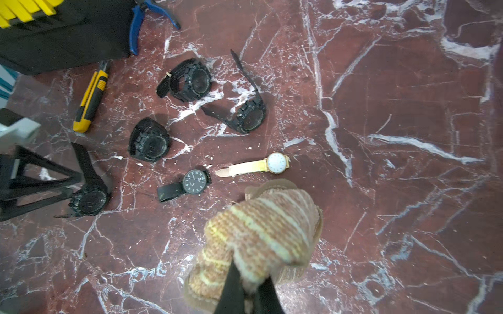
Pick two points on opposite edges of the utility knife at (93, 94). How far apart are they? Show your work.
Physical size ~ 15.9 cm
Edges: (79, 132), (106, 61)
Size in the image = sqrt((106 - 79)**2 + (132 - 61)**2) = 76 px
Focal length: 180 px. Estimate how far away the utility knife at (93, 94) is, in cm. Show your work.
Distance = focal length * physical size / size in the image = 180 * 15.9 / 76 = 37.7 cm
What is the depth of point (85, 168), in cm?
33.3
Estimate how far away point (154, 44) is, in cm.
39.3
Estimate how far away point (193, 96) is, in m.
0.316
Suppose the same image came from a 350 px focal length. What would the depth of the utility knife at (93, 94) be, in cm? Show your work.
Distance = focal length * physical size / size in the image = 350 * 15.9 / 76 = 73.2 cm
